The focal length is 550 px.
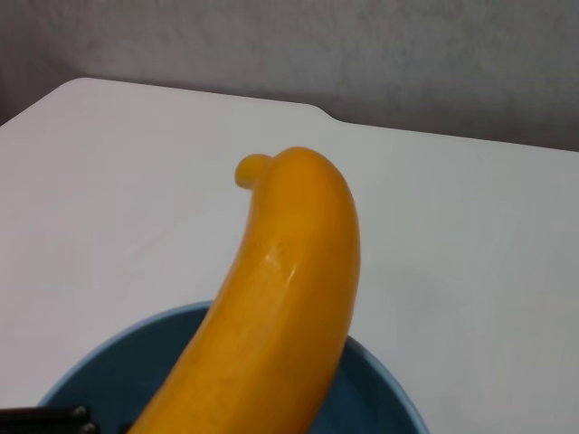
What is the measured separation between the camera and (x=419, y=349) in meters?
0.352

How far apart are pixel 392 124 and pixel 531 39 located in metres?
0.165

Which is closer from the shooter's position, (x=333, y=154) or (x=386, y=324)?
(x=386, y=324)

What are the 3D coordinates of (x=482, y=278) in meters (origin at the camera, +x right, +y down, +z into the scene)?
(0.131, 0.043, 0.386)

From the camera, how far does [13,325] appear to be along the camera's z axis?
0.440 metres

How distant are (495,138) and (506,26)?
0.111 m

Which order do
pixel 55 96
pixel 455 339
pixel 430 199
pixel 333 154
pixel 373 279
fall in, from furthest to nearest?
1. pixel 55 96
2. pixel 333 154
3. pixel 430 199
4. pixel 373 279
5. pixel 455 339

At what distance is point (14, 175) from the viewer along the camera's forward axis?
24.76 inches

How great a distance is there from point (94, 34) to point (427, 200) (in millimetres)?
519

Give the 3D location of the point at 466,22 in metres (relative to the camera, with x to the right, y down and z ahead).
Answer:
(0.147, -0.170, 0.477)

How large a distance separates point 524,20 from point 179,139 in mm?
367

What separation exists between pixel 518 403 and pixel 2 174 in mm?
589

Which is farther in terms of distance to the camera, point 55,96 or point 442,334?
point 55,96

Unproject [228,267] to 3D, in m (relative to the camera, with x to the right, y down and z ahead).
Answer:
(-0.055, 0.040, 0.444)

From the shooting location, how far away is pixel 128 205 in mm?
541

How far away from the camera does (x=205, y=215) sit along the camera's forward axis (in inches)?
19.85

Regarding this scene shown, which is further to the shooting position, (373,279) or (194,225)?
(194,225)

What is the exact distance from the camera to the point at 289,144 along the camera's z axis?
0.568m

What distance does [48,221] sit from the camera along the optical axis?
546mm

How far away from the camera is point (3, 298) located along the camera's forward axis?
1.535 ft

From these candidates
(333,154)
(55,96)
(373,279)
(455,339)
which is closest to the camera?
(455,339)

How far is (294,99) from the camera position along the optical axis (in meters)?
0.636

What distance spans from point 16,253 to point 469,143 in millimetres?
430
